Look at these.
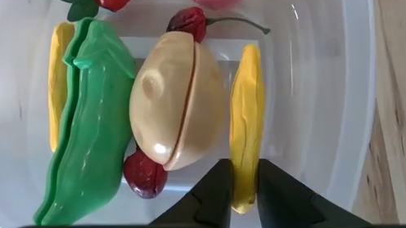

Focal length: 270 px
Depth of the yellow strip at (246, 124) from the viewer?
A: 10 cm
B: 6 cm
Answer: A
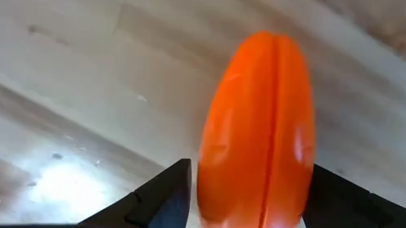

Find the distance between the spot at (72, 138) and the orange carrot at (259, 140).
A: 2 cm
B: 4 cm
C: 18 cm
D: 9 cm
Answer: D
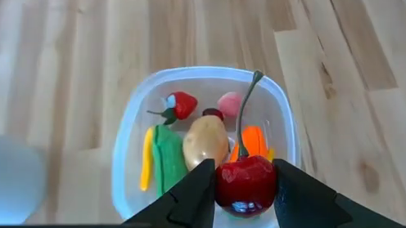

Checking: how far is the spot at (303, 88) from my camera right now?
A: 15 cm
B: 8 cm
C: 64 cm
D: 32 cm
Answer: D
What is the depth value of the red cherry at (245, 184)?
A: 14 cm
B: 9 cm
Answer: B
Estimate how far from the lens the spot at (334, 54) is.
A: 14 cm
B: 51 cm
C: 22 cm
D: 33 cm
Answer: D
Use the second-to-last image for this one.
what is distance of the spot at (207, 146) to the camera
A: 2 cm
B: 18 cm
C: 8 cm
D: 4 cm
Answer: C
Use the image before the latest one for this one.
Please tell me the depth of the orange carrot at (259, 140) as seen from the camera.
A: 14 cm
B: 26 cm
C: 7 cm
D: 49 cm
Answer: C
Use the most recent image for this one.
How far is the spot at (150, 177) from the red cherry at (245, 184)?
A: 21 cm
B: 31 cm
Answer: A
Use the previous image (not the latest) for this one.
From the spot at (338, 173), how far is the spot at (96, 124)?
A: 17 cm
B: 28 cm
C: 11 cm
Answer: C
